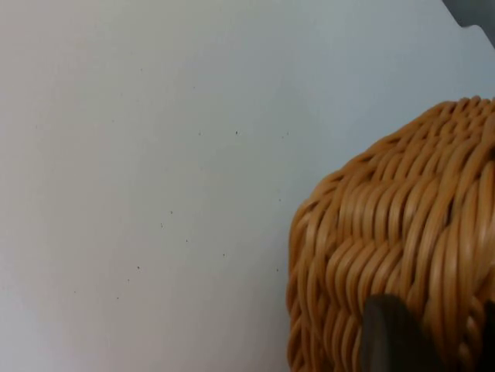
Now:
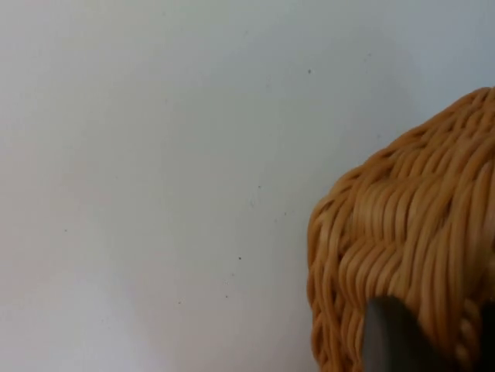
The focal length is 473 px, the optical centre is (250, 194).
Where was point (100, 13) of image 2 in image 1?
[71, 36]
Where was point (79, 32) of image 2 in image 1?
[49, 45]
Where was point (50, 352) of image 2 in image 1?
out of view
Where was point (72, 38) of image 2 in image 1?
[42, 48]
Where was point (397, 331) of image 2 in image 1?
on the gripper
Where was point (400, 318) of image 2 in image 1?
on the gripper
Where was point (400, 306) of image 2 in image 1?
on the gripper
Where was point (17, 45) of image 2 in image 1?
out of view
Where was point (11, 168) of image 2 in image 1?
out of view
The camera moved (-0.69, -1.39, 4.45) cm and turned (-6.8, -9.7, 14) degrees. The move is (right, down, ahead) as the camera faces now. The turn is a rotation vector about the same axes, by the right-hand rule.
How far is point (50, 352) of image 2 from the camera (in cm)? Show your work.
Match in image 1: out of view, so can't triangulate
Estimated depth ≈ 18.0 cm
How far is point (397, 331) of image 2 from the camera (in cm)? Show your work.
Match in image 1: it moves with the camera, so can't triangulate
Estimated depth ≈ 9.6 cm
